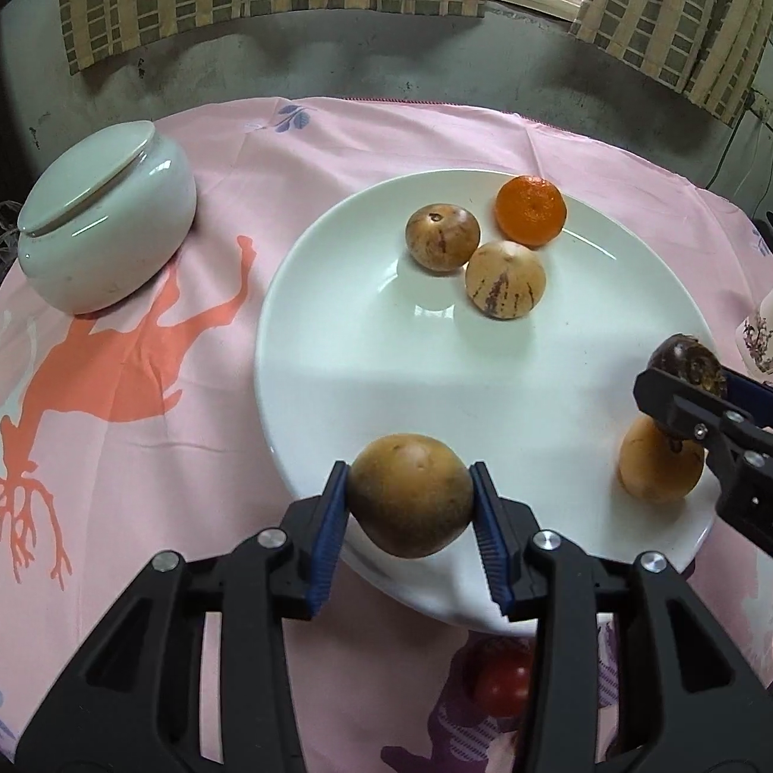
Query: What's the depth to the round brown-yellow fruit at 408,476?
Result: 10.0 cm
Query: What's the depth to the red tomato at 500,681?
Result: 9.7 cm
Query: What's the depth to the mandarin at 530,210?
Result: 19.3 cm
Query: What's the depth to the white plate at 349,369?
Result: 16.5 cm
